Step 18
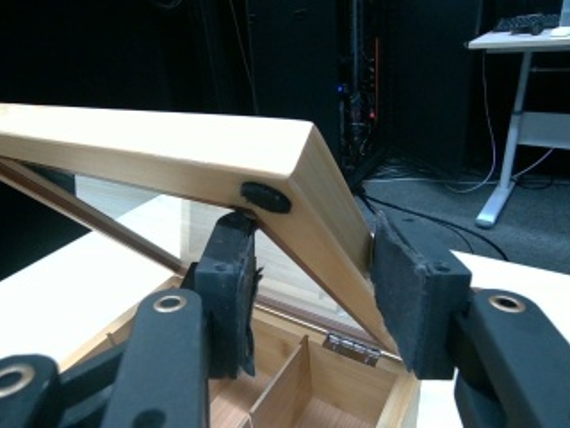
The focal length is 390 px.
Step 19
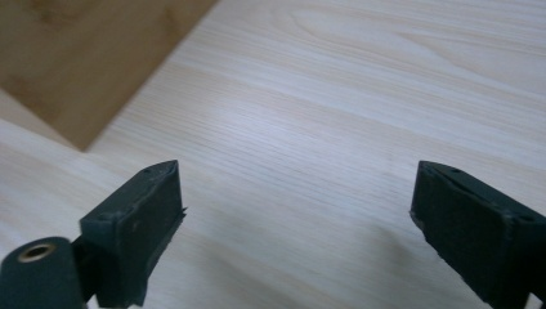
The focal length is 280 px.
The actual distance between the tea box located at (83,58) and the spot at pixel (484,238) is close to 0.15 m.
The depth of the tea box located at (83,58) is 0.12 m.
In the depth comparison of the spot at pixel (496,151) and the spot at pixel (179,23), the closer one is the spot at pixel (496,151).
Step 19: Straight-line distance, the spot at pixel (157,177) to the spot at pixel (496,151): 0.14 m.
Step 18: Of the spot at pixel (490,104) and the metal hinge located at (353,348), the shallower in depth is the metal hinge located at (353,348).
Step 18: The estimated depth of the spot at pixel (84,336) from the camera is 0.41 m.
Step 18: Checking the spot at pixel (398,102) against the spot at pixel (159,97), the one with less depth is the spot at pixel (159,97).
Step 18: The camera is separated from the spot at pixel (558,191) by 1.76 m.
